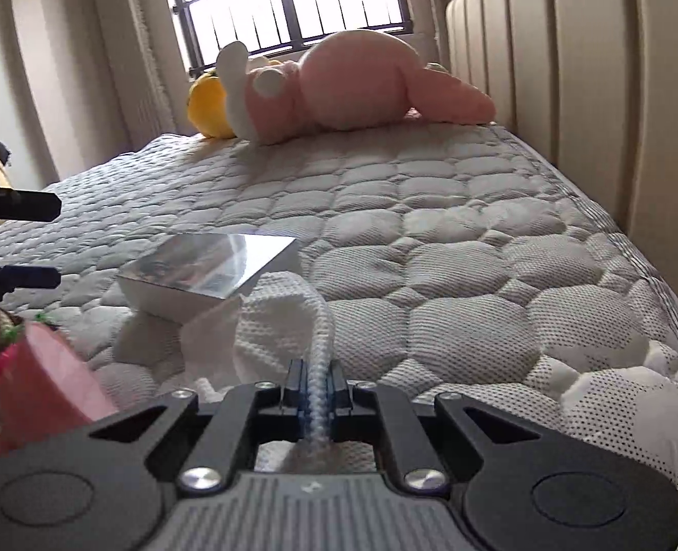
Which object has the greater depth, the spot at 637,330 or the spot at 328,257?
Answer:
The spot at 328,257, I'd say.
Which object has the greater depth, the spot at 111,117 or the spot at 231,55?
Answer:
The spot at 111,117, I'd say.
Which object has the greater depth, the spot at 201,211 or the spot at 480,54?
Answer:
The spot at 480,54, I'd say.
Quick one: depth of the spot at 152,364 in centimeters?
Answer:
Roughly 22.0 centimetres.
The spot at 201,211 is how far from the spot at 152,364 in centimeters?
Answer:
Close to 29.0 centimetres.
